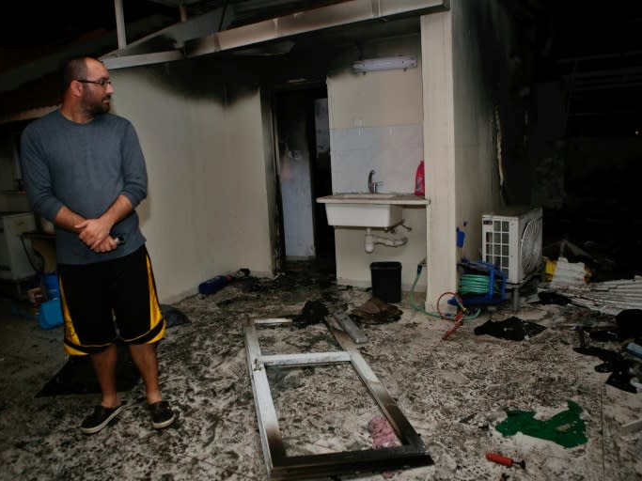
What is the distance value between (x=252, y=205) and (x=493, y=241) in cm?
279

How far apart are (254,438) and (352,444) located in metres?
0.52

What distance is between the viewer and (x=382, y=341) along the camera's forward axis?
3661mm

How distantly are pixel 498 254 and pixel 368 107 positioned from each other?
1931 mm

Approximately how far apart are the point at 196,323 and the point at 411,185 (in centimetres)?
249

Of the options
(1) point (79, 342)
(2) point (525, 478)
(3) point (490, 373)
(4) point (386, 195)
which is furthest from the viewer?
(4) point (386, 195)

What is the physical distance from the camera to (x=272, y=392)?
2.93m

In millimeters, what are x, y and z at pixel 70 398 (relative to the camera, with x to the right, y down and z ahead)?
(-1636, 1032, 2969)

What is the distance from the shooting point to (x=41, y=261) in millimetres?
5378

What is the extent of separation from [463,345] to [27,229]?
16.6 ft

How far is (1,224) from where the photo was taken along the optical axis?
521 cm

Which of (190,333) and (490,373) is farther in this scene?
(190,333)

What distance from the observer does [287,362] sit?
10.3 ft

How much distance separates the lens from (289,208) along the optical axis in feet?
21.8

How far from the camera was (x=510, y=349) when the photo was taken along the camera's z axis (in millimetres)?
3393

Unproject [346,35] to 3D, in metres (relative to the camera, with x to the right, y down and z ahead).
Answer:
(0.24, -1.95, 4.37)

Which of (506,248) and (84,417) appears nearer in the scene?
(84,417)

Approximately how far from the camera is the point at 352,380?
3049mm

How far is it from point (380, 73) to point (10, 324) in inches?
175

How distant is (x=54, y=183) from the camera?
7.62 feet

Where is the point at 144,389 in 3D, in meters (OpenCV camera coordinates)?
(-1.17, 0.99, 3.03)

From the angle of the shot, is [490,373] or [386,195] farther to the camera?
[386,195]

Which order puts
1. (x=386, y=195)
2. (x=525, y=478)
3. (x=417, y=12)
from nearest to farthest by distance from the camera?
(x=525, y=478), (x=417, y=12), (x=386, y=195)
